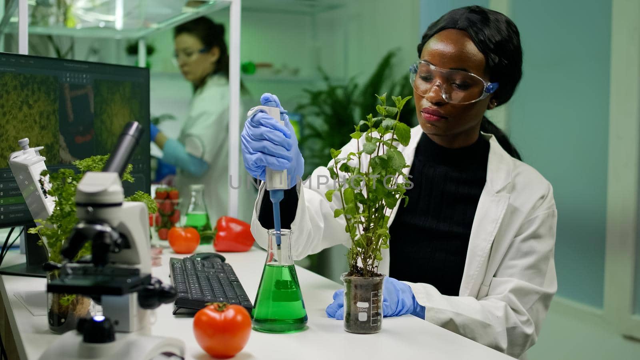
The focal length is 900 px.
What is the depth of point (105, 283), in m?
1.084
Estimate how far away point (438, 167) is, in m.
1.863
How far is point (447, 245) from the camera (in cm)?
179.3
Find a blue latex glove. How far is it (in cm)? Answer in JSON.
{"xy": [390, 302], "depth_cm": 144.2}
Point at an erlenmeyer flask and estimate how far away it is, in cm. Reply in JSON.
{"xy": [280, 291], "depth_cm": 131.5}
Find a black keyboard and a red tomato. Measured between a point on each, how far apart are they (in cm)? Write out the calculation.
Black keyboard: at (205, 283), depth ~ 152.0 cm
Red tomato: at (222, 329), depth ~ 120.3 cm
Gap in the image plane ~ 6.8 cm
Depth gap = 152.0 - 120.3 = 31.7 cm
Total distance = sqrt(gap in the image plane**2 + depth gap**2) = sqrt(6.8**2 + 31.7**2) = 32.4 cm
